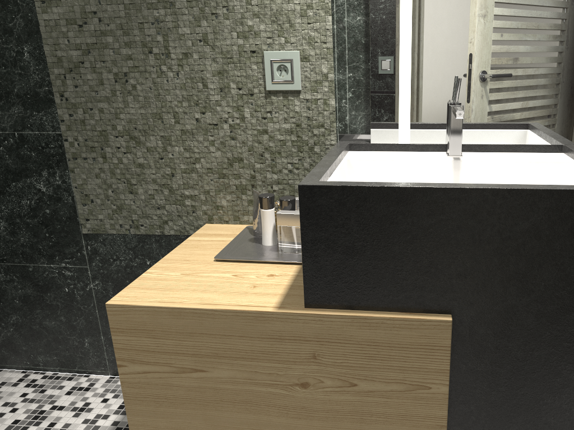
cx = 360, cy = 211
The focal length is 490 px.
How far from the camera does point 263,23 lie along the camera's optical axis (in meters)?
1.64

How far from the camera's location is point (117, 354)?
132 cm

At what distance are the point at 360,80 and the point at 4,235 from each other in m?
1.59

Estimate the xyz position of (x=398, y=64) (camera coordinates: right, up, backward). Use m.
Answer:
(0.12, 0.48, -1.58)

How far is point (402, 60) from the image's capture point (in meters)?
1.58

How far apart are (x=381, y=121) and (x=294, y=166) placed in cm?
36

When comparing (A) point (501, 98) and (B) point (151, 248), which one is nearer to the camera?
(A) point (501, 98)

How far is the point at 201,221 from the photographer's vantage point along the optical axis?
1.88 metres

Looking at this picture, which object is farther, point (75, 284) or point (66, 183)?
point (75, 284)

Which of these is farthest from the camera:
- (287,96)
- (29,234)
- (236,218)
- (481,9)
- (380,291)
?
(29,234)

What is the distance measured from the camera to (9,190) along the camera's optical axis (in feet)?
6.37

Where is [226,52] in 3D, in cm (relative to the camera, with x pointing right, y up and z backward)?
(-46, 54, -168)

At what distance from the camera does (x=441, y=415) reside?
4.15ft

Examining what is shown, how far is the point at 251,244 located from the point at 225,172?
1.06 feet

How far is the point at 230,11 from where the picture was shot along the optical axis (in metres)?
1.64

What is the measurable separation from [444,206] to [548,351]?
0.45 metres

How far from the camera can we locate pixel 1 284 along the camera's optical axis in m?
2.08

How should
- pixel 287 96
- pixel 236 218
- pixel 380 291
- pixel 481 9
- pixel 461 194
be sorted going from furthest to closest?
pixel 236 218, pixel 287 96, pixel 481 9, pixel 380 291, pixel 461 194

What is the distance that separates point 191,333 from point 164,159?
0.80 meters

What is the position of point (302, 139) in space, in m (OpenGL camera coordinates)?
(-0.21, 0.26, -1.74)

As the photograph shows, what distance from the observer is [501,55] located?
1542 mm

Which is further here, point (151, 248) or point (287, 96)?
point (151, 248)

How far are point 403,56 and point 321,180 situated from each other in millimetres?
607
